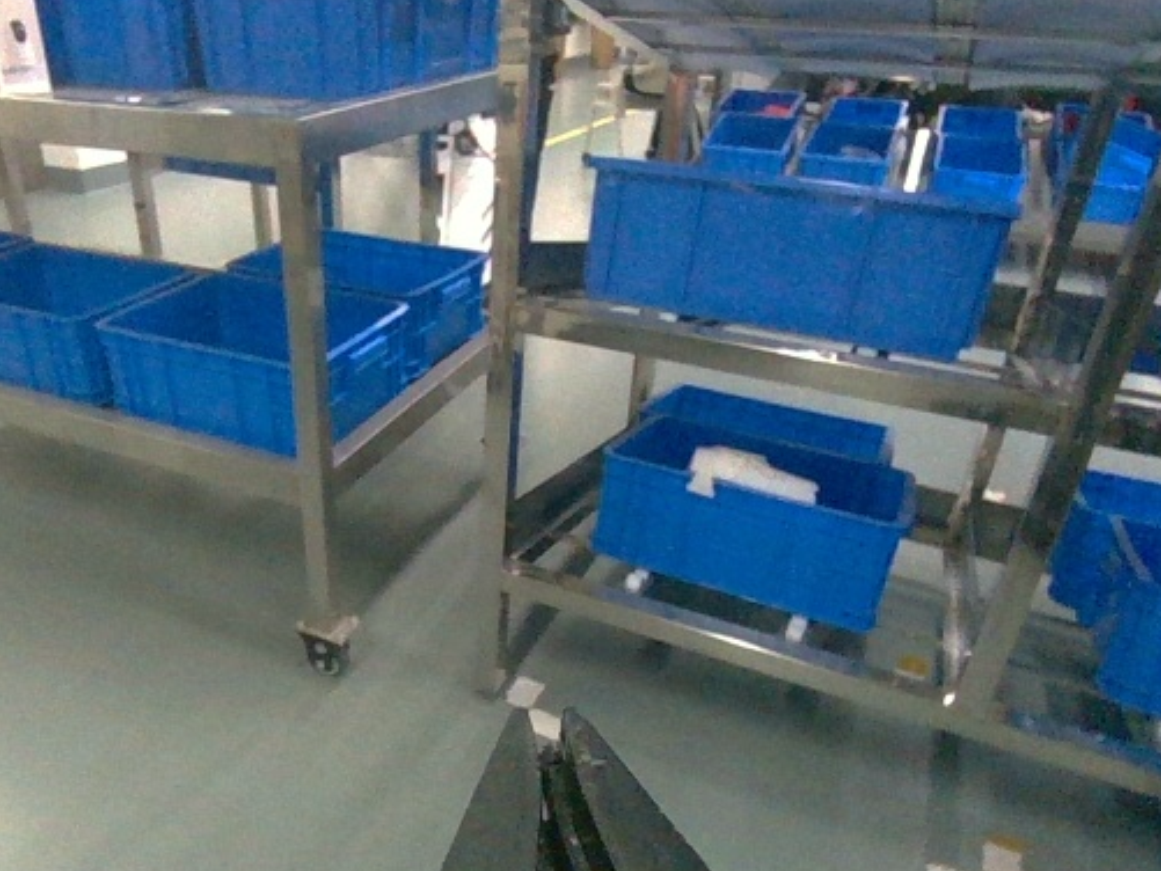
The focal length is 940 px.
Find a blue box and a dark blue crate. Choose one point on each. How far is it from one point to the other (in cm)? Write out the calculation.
Blue box: pixel (392, 269), depth ≈ 195.4 cm
Dark blue crate: pixel (800, 559), depth ≈ 129.6 cm
Offset across the image ≈ 84.0 cm
Depth offset = 195.4 - 129.6 = 65.8 cm
Distance = √(offset across the image² + depth offset²) = √(84.0² + 65.8²) = 106.7 cm
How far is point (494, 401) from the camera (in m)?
1.278
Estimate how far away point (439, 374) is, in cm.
175.2
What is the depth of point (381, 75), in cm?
138.6
